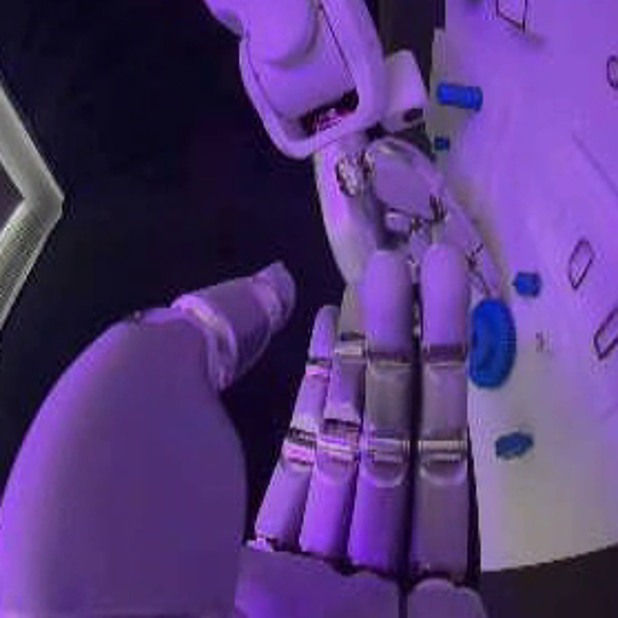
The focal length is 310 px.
**I'm trying to tell which is farther from the camera, the disc near (492,344) or the spot at pixel (47,348).**
the spot at pixel (47,348)

**Is the spot at pixel (74,187) nearer than 600 mm to the camera or not?**
no

**For the log: distance between the spot at pixel (7,428) and the disc near (492,344) (millimeters)?**
1316 mm

**From this vantage point, how far off is the spot at pixel (167,258) (millimeters)?**
897 mm

**Could you work out the distance between the spot at pixel (74,187) and the spot at pixel (167,258) (millimeters)?**
821 mm

**For the spot at pixel (49,98) and the spot at pixel (7,428), how much farther from the camera is the first (millimeters)?**
244 mm

**Give me the range from the camera to the spot at pixel (506,472). [millimeters]**
208 mm

**How far is it from the spot at pixel (49,98) over to the spot at pixel (47,348) (millimeters)?**
926 mm

